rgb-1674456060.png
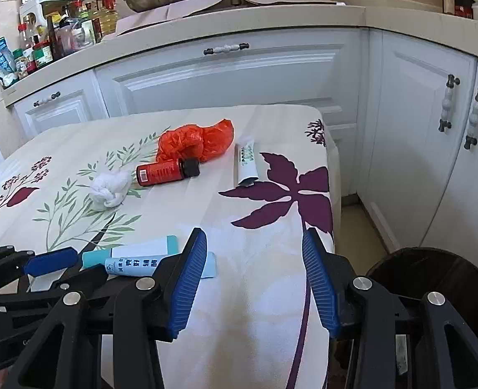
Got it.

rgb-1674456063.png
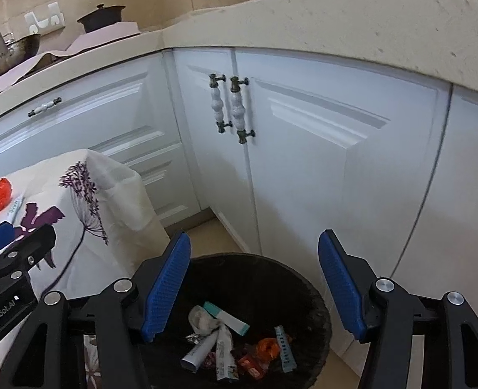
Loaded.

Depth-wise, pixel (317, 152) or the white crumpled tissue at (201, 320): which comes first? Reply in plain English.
Going with pixel (317, 152).
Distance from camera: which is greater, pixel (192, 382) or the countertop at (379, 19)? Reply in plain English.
Looks like pixel (192, 382).
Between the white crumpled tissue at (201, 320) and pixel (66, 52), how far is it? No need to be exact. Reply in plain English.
It's about 794 millimeters.
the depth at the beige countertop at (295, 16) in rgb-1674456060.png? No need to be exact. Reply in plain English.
Around 533 millimeters.
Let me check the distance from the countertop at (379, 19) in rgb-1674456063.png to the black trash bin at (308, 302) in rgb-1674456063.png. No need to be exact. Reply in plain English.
About 346 millimeters, straight-line.
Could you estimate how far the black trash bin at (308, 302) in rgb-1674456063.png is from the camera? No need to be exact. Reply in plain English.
Its depth is about 336 millimeters.
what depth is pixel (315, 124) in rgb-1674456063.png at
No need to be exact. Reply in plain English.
That's 292 millimeters.
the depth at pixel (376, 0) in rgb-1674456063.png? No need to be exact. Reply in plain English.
Close to 119 millimeters.
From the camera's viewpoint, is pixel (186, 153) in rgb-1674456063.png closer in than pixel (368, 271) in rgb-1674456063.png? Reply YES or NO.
NO
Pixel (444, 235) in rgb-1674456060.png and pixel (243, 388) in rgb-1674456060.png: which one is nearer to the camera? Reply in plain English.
Pixel (243, 388) in rgb-1674456060.png is closer.
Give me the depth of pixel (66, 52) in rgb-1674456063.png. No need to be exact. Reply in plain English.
It's roughly 555 millimeters from the lens.
